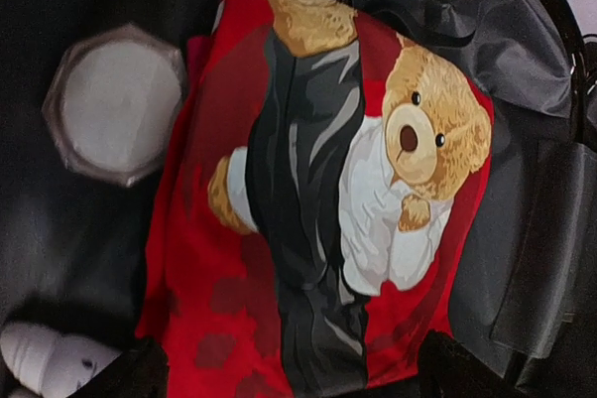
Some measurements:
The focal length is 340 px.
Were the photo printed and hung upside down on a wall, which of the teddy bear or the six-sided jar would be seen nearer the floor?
the six-sided jar
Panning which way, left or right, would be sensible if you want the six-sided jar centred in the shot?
left
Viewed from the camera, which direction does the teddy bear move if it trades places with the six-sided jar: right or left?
left
